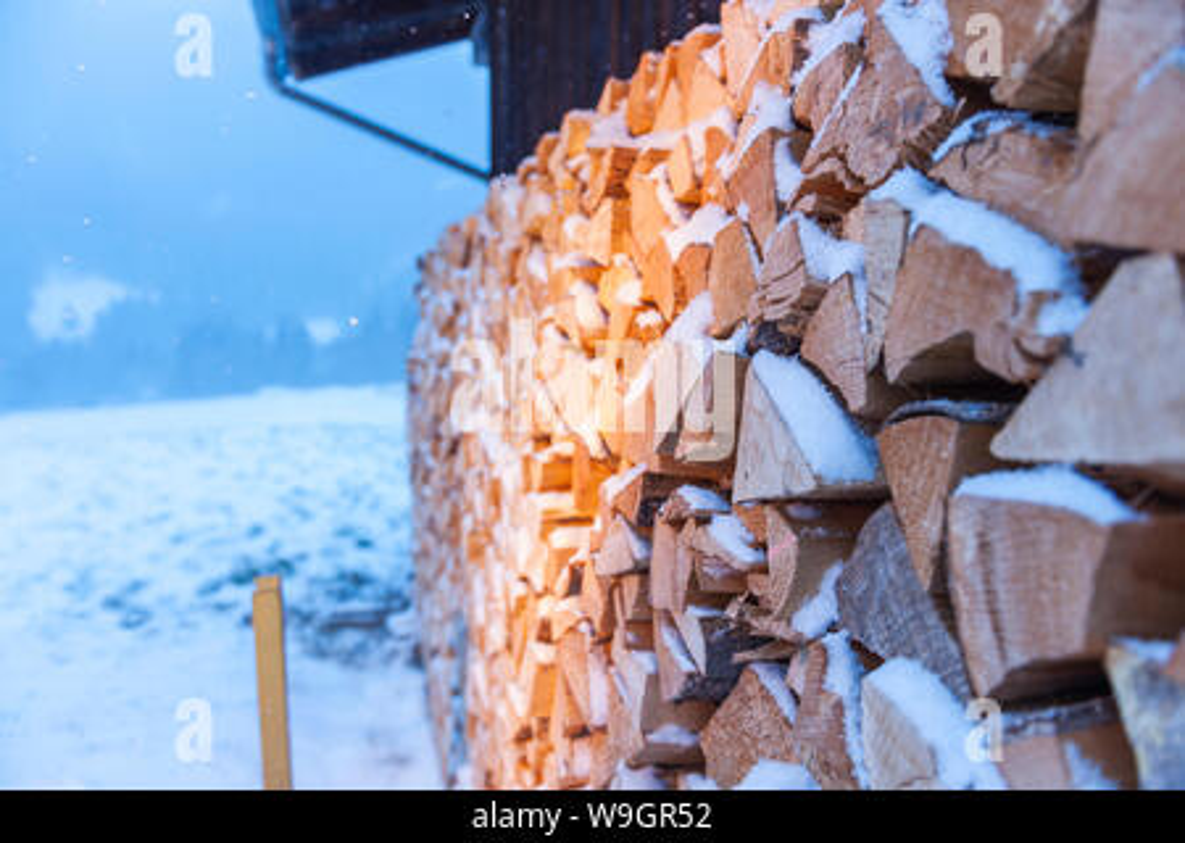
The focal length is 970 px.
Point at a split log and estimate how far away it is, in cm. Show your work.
Location: (962, 320)
Opposite edges: (896, 288), (1046, 362)
Span in pixels = √((1046 − 896)² + (362 − 288)²) = 167 px
Real span ≈ 14.2 cm
Depth = focal length × real span / span in pixels = 970 × 14.2 / 167 = 82.5 cm
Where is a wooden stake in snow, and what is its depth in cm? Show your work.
Location: (272, 683)
Opposite edges: (267, 578), (277, 788)
Span in pixels = √((277 − 267)² + (788 − 578)²) = 210 px
Real span ≈ 50.8 cm
Depth = focal length × real span / span in pixels = 970 × 50.8 / 210 = 234.6 cm
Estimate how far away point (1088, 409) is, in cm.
69.1
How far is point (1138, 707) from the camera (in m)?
0.68
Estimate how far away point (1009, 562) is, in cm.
76.4
